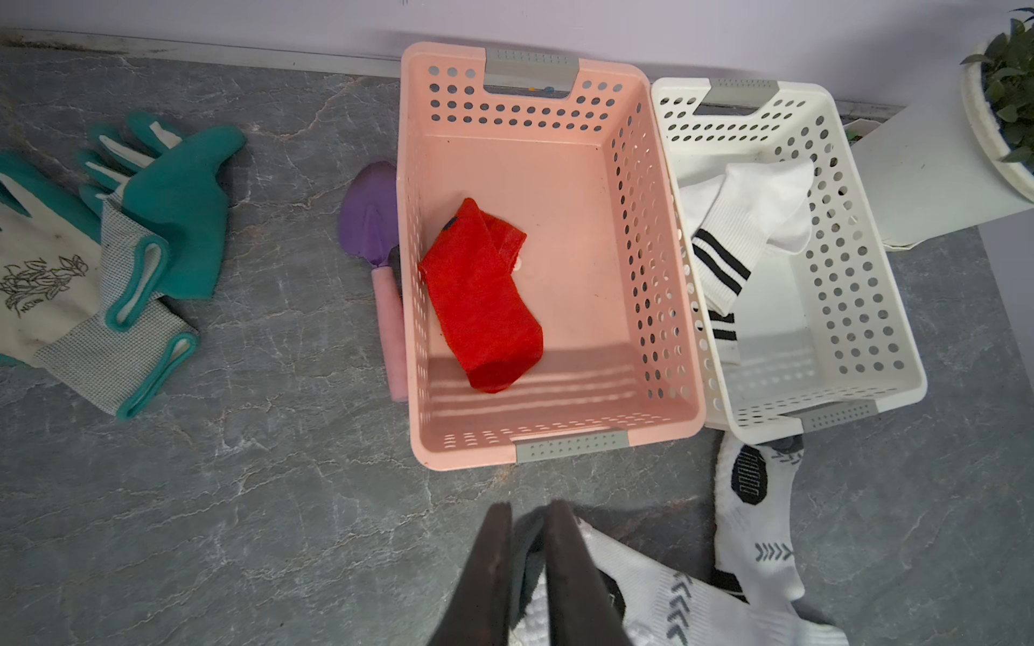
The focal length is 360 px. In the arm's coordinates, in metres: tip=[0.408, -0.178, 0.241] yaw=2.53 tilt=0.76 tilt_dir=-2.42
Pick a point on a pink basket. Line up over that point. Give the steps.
Pink basket: at (558, 164)
Going straight down, the gripper lands at: (472, 464)
Offset right in the picture ~ 0.088 m
Offset up in the picture ~ 0.265 m
Picture right, in the arm's axes = (cos(yaw), sin(yaw)) = (cos(2.53), sin(2.53)) = (-0.819, 0.574)
Picture up, in the arm's axes = (-sin(yaw), cos(yaw)) = (-0.574, -0.819)
Move = offset right * picture right + offset up * picture up = 0.088 * (-0.819, 0.574) + 0.265 * (-0.574, -0.819) = (-0.224, -0.167) m
Goal = tip + move = (0.408, -0.178) + (-0.224, -0.167) = (0.184, -0.345) m
Distance to move = sqrt((-0.224)**2 + (-0.167)**2) = 0.279 m
Lined up already (within 0.02 m)? 0.279 >= 0.02, so no
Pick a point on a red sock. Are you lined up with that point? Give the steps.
Red sock: at (490, 328)
Going straight down, the gripper lands at: (472, 464)
Offset right in the picture ~ 0.017 m
Offset up in the picture ~ 0.095 m
Picture right, in the arm's axes = (cos(yaw), sin(yaw)) = (cos(2.53), sin(2.53)) = (-0.819, 0.574)
Picture up, in the arm's axes = (-sin(yaw), cos(yaw)) = (-0.574, -0.819)
Move = offset right * picture right + offset up * picture up = 0.017 * (-0.819, 0.574) + 0.095 * (-0.574, -0.819) = (-0.068, -0.068) m
Goal = tip + move = (0.408, -0.178) + (-0.068, -0.068) = (0.340, -0.246) m
Distance to move = sqrt((-0.068)**2 + (-0.068)**2) = 0.096 m
Lined up (within 0.02 m)? 0.096 >= 0.02, so no
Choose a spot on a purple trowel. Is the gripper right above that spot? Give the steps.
Purple trowel: at (368, 225)
Going straight down, the gripper lands at: (472, 464)
Offset right in the picture ~ -0.086 m
Offset up in the picture ~ 0.174 m
Picture right, in the arm's axes = (cos(yaw), sin(yaw)) = (cos(2.53), sin(2.53)) = (-0.819, 0.574)
Picture up, in the arm's axes = (-sin(yaw), cos(yaw)) = (-0.574, -0.819)
Move = offset right * picture right + offset up * picture up = -0.086 * (-0.819, 0.574) + 0.174 * (-0.574, -0.819) = (-0.029, -0.192) m
Goal = tip + move = (0.408, -0.178) + (-0.029, -0.192) = (0.379, -0.370) m
Distance to move = sqrt((-0.029)**2 + (-0.192)**2) = 0.194 m
Lined up (within 0.02 m)? 0.194 >= 0.02, so no
